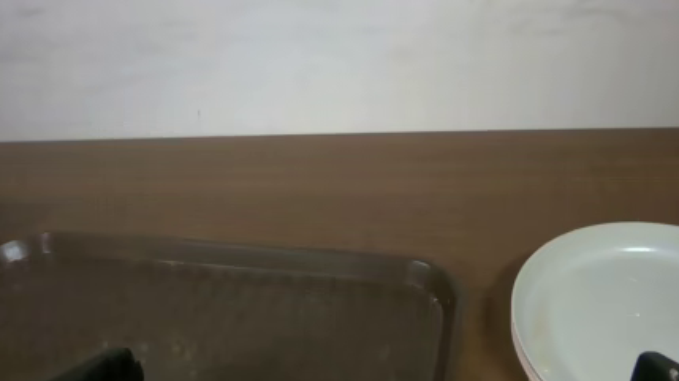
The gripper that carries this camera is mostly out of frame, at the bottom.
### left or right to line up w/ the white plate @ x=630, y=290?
right

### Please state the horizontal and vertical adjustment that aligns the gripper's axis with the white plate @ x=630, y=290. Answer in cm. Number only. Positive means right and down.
16.4, 13.2

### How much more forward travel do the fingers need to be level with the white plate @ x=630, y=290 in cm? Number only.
21.0

